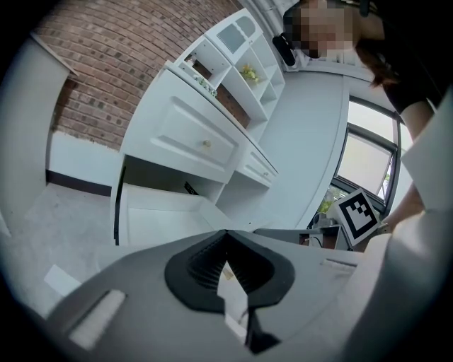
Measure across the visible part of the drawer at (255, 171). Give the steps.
True span ≈ 14.0 cm
Endpoints: (252, 179), (263, 158)
Span in the image = √((263 − 252)² + (179 − 158)²) = 24 px
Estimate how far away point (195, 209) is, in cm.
45.9
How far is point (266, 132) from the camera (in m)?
1.313
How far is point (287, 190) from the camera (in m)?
1.073
